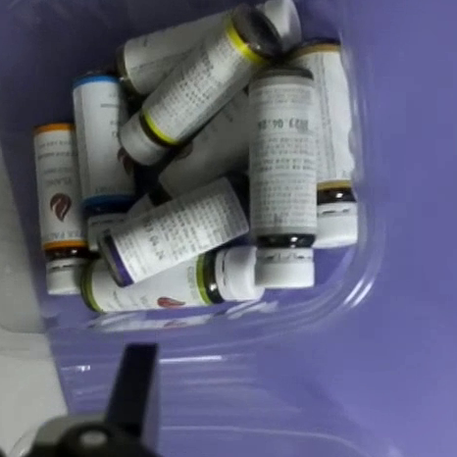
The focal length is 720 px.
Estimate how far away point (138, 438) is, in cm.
12.3
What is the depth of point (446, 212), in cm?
27.3
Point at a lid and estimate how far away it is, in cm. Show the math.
Pixel: (284, 265)
Edges: (256, 269), (314, 269)
Span in pixels = 314 - 256 = 58 px
Physical span ~ 2.1 cm
Depth = focal length * physical span / span in pixels = 720 * 2.1 / 58 = 26.1 cm
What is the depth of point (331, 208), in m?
0.270
